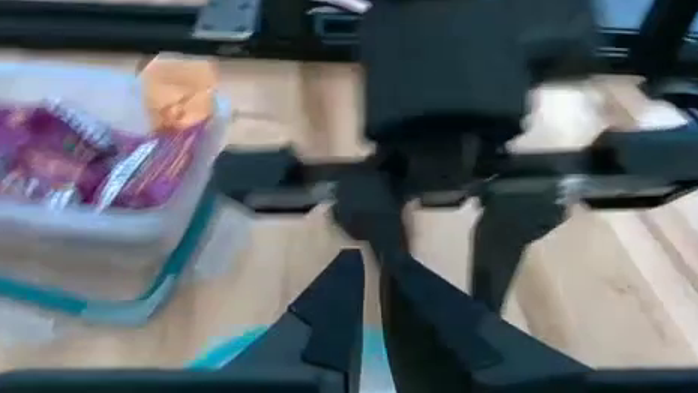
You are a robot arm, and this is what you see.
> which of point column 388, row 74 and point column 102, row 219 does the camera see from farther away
point column 102, row 219
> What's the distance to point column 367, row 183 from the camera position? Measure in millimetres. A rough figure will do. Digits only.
194
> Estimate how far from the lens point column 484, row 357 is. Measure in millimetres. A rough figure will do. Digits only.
61
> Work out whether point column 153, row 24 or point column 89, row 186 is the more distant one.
point column 153, row 24
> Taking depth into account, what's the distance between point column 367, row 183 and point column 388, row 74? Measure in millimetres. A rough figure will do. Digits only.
55
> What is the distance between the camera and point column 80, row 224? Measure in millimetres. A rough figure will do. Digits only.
233
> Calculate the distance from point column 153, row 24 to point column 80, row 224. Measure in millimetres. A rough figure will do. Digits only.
297
